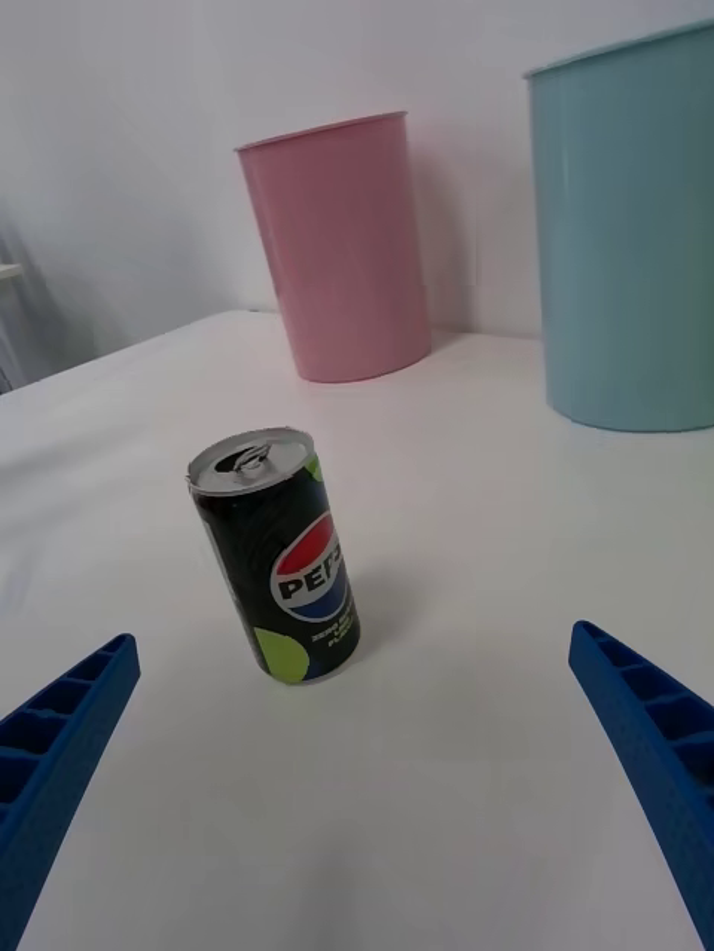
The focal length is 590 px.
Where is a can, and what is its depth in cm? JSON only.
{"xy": [277, 557], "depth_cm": 22.3}
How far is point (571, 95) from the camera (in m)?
0.315
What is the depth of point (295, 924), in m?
0.177
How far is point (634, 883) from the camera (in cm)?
16.9
